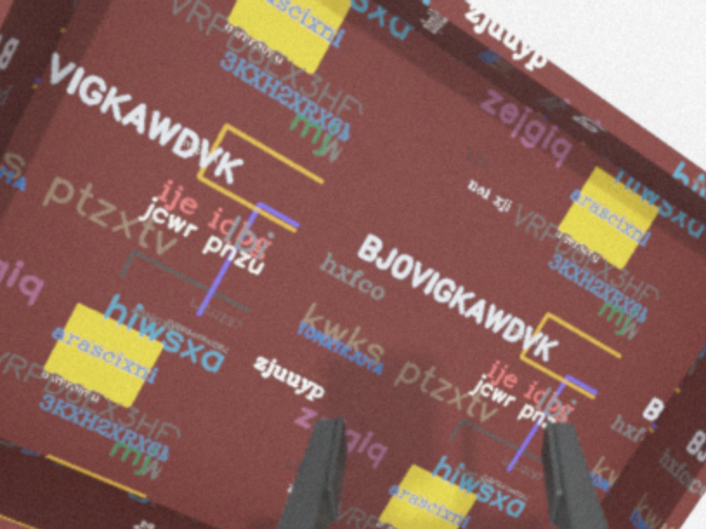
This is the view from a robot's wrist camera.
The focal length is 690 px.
How far to go forward till I'm level with the tray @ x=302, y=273? (Unit: m) 0.114 meters
After a 0.06 meters push forward along its pointing axis, is the end effector still shy of point x=415, y=6? Yes or no? yes
My fingers vs the tray: how far apart, left to right? (Unit: m) 0.051 meters left
Relative to where the hand is now, is point x=87, y=184 left or right? left
If you want to line up with point x=4, y=321, is it a left or a right move? left
